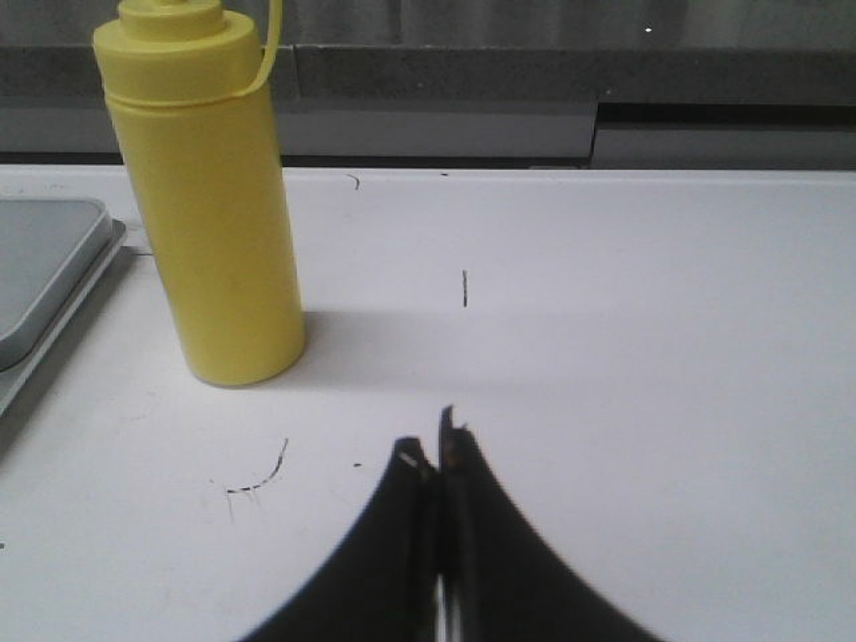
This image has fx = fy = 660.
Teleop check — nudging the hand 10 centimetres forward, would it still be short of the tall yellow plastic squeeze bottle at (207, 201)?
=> Yep
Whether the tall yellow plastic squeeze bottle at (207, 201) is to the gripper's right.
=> Nope
